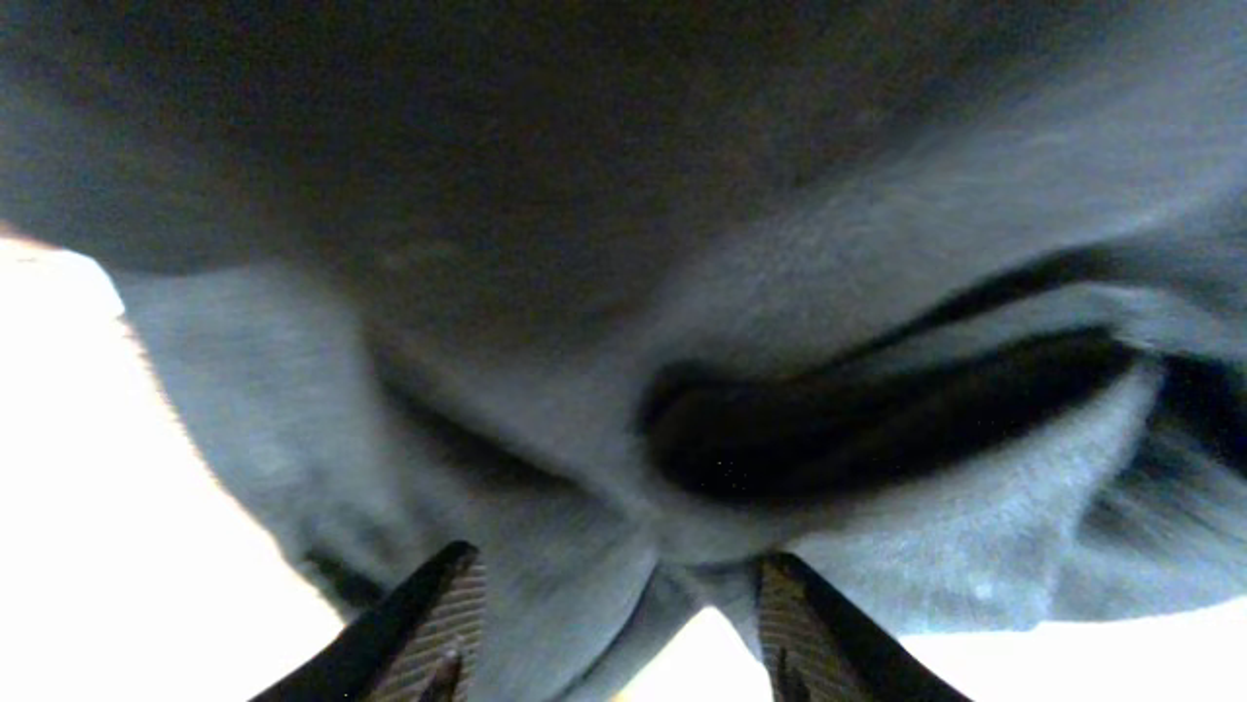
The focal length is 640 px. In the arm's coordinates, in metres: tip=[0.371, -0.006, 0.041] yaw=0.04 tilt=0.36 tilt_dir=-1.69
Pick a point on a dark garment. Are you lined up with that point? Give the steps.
Dark garment: pixel (643, 295)
Going straight down, the gripper lands at: (630, 429)
Error right in the image ≈ 0.001 m
Error up in the image ≈ 0.028 m
Image right, in the arm's axes = (cos(yaw), sin(yaw)) = (cos(0.04), sin(0.04)) = (0.999, 0.040)
Image up, in the arm's axes = (-sin(yaw), cos(yaw)) = (-0.040, 0.999)
Move = error right * image right + error up * image up = 0.001 * (0.999, 0.040) + 0.028 * (-0.040, 0.999) = (0.000, 0.028) m
Goal = tip + move = (0.371, -0.006) + (0.000, 0.028) = (0.371, 0.022) m
Distance to move = sqrt(0.000^2 + 0.028^2) = 0.028 m
Lined up (within 0.02 m)? 0.028 >= 0.02, so no
